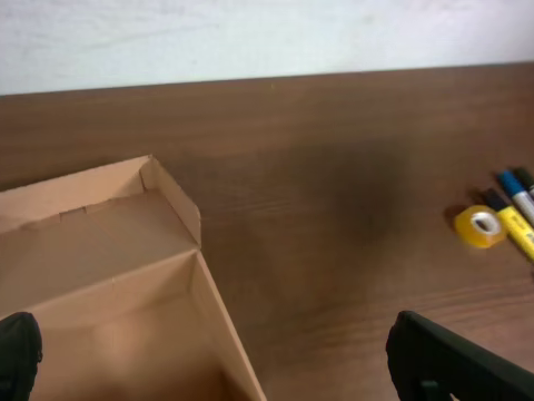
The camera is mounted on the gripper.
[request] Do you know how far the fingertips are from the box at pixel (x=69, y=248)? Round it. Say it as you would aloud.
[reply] Twenty-eight centimetres.
